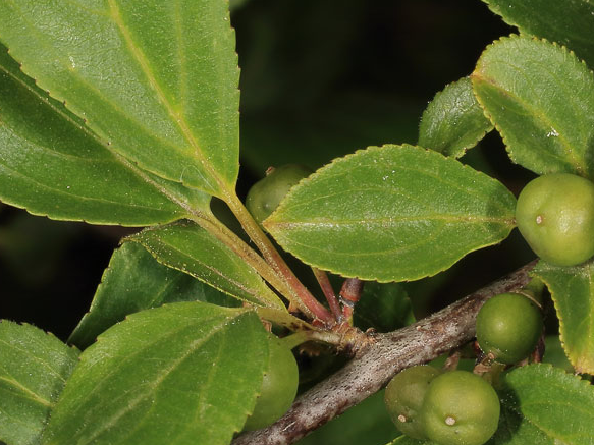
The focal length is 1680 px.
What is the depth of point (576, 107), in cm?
11.2
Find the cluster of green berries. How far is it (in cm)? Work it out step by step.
Pixel: (463, 390)
Opposite edges: (412, 436), (535, 304)
Apparent size = √((535 − 412)² + (436 − 304)²) = 180 px
True size ≈ 1.2 cm
Distance = focal length × true size ÷ apparent size = 1680 × 1.2 ÷ 180 = 11.2 cm
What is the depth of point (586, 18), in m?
0.124
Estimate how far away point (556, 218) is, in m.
0.105
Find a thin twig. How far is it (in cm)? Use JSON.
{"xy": [353, 384], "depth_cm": 11.5}
